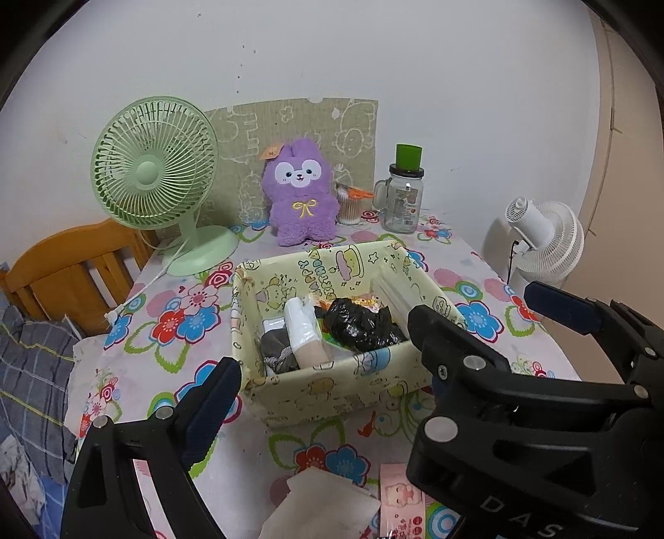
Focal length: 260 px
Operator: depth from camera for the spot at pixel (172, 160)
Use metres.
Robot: 0.264 metres from the camera.
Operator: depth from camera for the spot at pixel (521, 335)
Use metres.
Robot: 0.302 metres from the camera.
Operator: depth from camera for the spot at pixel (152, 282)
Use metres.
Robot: 0.401 metres from the camera.
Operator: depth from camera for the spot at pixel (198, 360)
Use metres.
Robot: 0.281 metres from the camera.
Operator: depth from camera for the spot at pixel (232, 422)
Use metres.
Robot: 0.223 metres from the camera.
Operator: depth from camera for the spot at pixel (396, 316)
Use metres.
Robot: 0.269 metres from the camera.
